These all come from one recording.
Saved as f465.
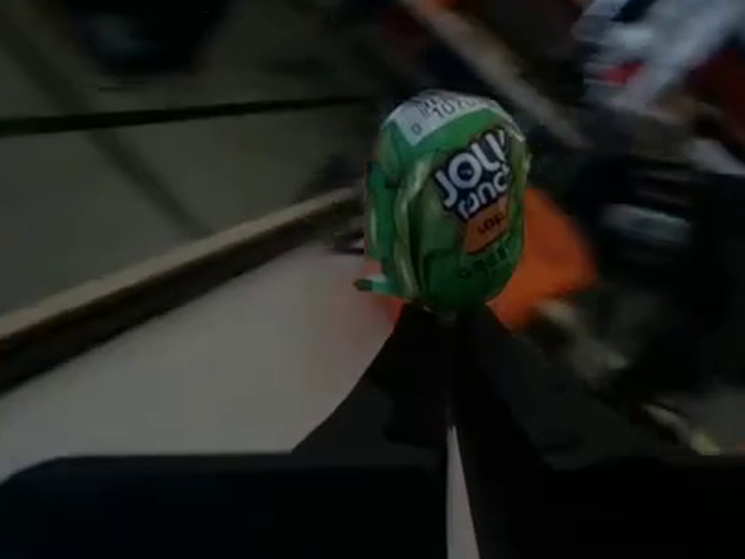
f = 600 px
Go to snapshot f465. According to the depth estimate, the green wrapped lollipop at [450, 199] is 9.5 centimetres from the camera.
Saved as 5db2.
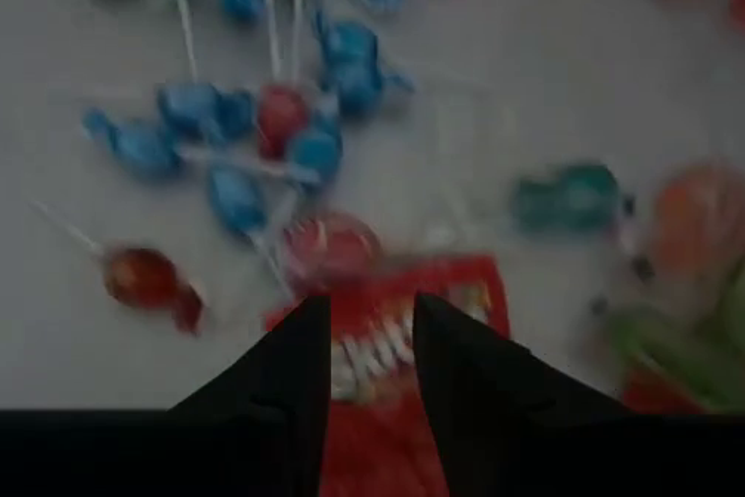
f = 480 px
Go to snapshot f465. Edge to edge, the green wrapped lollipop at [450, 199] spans 2.7 centimetres.
